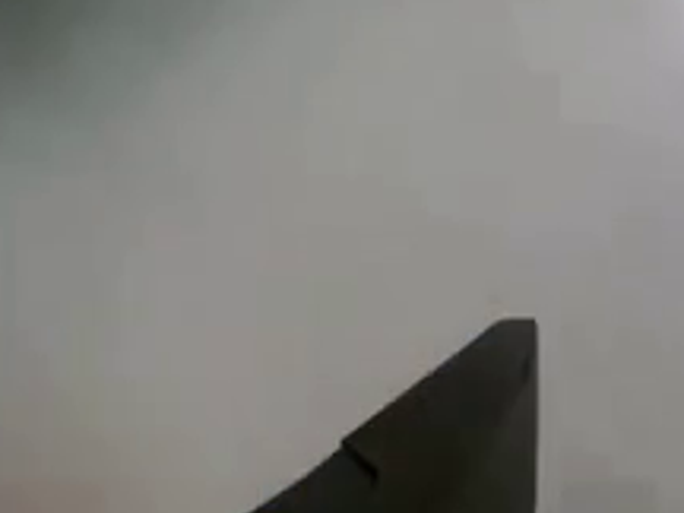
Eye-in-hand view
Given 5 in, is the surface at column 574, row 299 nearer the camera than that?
No
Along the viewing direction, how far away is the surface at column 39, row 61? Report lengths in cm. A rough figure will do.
About 30 cm
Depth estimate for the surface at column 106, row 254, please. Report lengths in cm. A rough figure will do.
About 30 cm
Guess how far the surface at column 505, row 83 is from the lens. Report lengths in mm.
About 262 mm
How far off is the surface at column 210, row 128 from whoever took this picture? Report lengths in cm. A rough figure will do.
About 29 cm
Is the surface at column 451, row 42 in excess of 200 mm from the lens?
Yes
